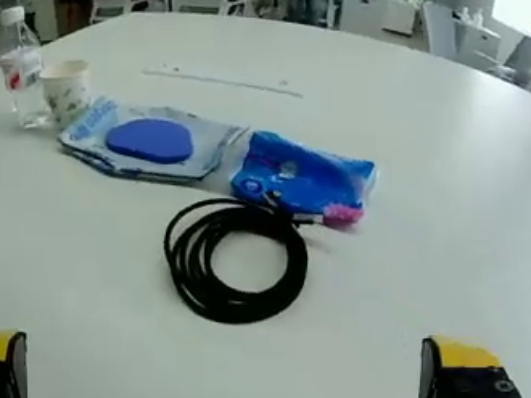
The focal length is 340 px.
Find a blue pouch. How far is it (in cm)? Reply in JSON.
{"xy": [309, 181], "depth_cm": 33.2}
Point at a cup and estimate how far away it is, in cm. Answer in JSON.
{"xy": [66, 79], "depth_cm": 38.1}
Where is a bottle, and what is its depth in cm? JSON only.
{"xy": [20, 47], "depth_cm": 37.0}
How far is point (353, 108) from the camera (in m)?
0.494
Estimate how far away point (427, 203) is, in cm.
32.2
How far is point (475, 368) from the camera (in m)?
0.066
